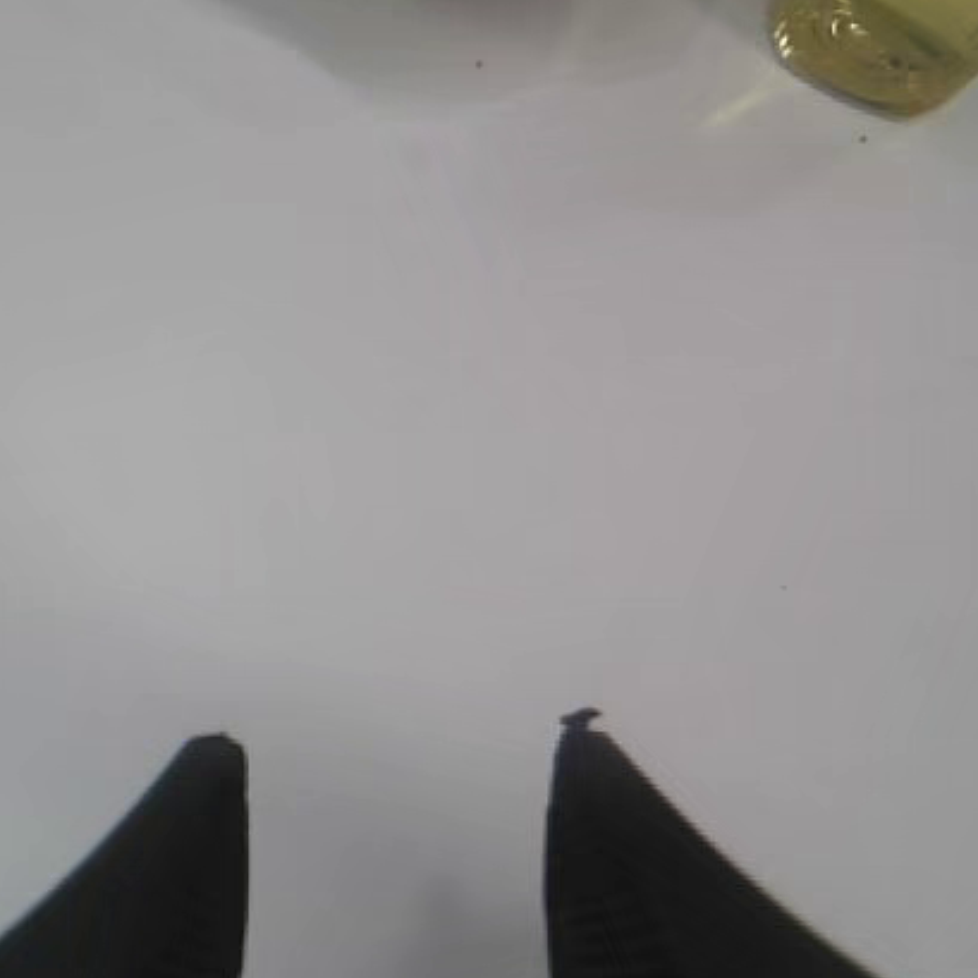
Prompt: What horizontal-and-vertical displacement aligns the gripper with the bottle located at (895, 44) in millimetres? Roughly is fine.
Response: 141 mm to the right / 75 mm up

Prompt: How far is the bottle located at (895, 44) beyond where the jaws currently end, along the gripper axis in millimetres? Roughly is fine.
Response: approx. 255 mm

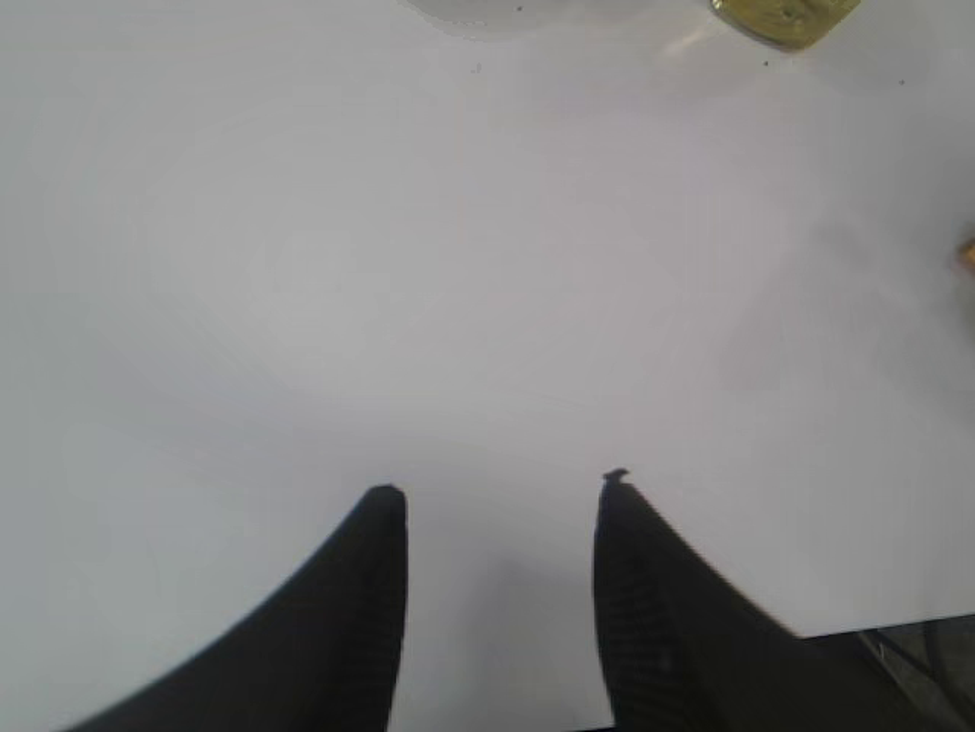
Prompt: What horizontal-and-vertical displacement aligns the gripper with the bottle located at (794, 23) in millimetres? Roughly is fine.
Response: 131 mm to the right / 84 mm up

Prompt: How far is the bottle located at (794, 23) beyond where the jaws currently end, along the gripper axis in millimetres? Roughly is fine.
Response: approx. 261 mm

